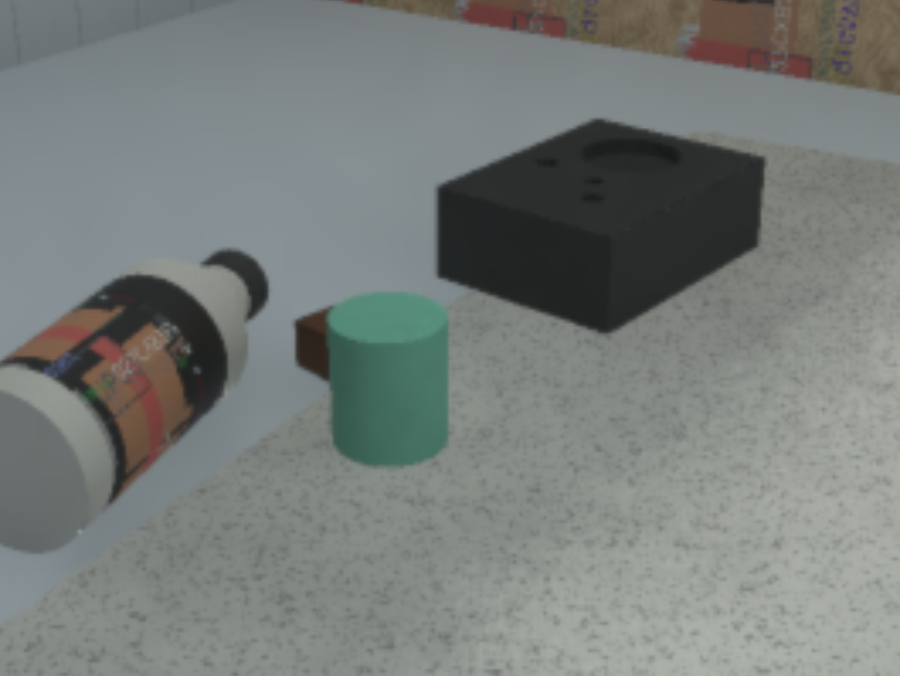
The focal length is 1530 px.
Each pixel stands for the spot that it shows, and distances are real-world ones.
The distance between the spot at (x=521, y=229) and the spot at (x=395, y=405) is 14.3 centimeters.
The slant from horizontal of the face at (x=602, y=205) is 1 degree.
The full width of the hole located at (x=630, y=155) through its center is 4.6 centimeters.
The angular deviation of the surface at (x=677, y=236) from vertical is 0 degrees.
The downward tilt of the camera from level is 26 degrees.
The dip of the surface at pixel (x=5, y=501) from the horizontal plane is 90 degrees.
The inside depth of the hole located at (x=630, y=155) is 0.7 centimeters.
